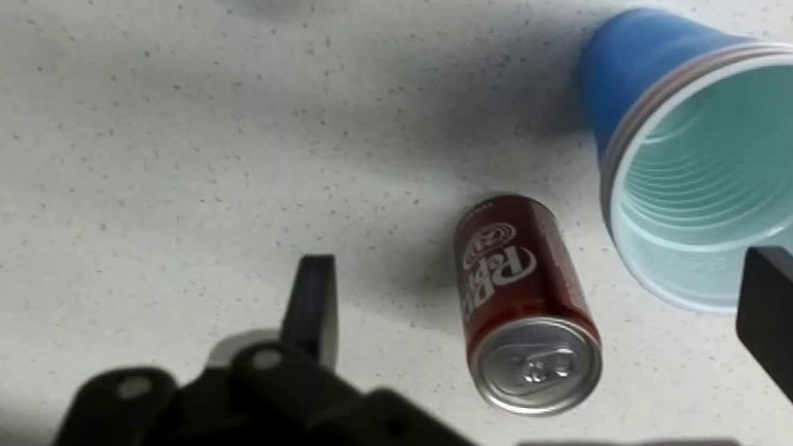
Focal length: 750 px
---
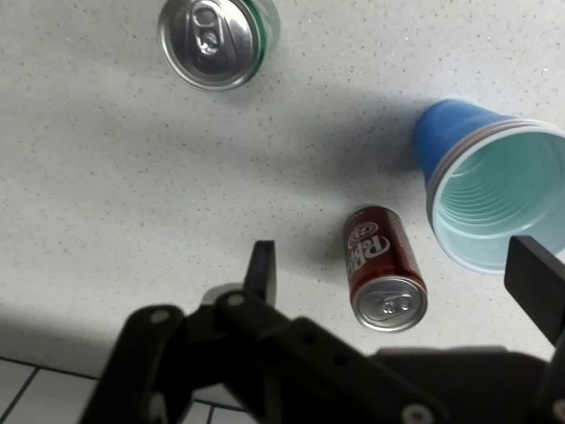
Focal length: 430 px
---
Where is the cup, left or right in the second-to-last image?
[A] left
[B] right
[B]
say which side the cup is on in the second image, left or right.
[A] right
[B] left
[A]
